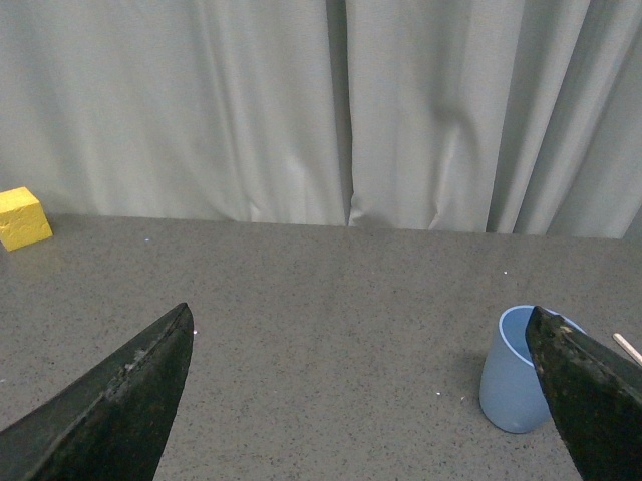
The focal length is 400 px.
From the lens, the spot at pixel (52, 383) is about 396mm away.
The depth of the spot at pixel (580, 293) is 567mm.
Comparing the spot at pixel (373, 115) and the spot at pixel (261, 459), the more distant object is the spot at pixel (373, 115).
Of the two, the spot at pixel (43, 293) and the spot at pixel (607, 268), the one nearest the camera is the spot at pixel (43, 293).
